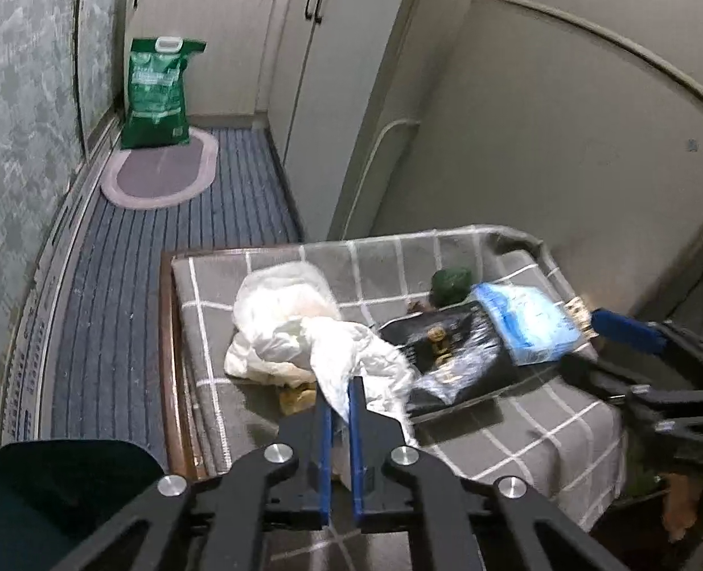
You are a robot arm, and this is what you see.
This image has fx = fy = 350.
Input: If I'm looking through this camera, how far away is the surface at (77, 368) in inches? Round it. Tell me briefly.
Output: 20 inches or so.
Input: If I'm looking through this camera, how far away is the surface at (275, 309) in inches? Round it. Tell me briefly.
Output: 7 inches or so.
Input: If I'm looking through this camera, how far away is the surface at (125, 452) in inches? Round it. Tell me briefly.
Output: 10 inches or so.
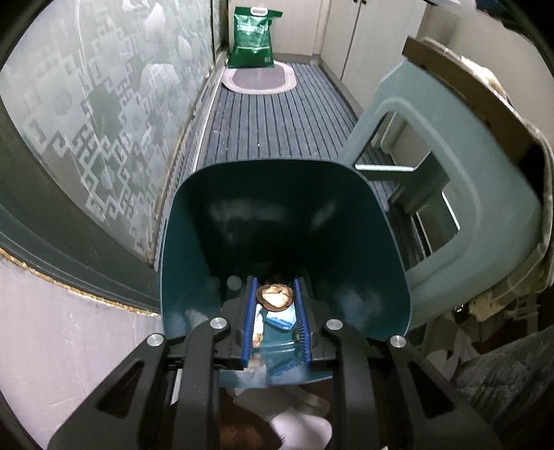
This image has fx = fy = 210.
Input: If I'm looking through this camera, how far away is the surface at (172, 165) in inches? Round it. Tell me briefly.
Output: 16 inches or so.
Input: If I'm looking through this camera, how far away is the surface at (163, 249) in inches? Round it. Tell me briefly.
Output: 7 inches or so.
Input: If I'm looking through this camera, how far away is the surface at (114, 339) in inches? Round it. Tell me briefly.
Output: 5 inches or so.
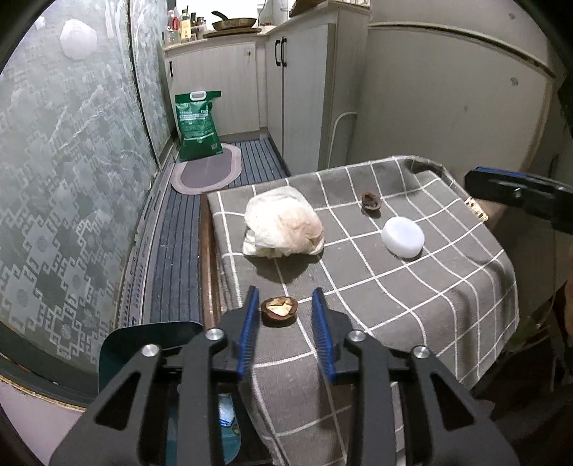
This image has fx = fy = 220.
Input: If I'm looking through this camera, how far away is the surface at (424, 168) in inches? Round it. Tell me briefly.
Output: 9 inches or so.
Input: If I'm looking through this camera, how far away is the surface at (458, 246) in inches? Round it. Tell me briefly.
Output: 6 inches or so.
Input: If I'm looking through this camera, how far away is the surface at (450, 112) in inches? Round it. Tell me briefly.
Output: 8 inches or so.
